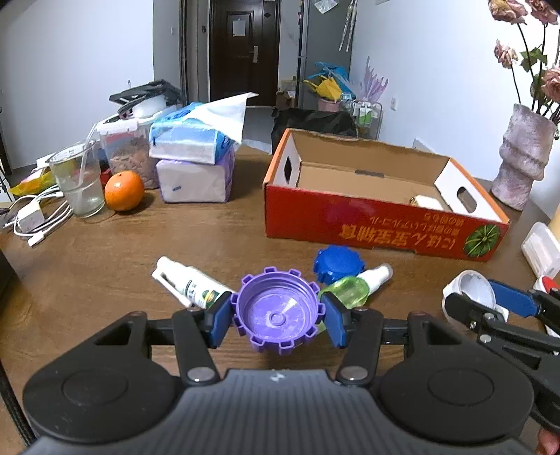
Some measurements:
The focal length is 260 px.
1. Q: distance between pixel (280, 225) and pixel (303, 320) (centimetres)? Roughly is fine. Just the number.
17
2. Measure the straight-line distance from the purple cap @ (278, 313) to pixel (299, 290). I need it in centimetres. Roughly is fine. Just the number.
2
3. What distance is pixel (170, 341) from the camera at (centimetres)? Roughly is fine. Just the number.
9
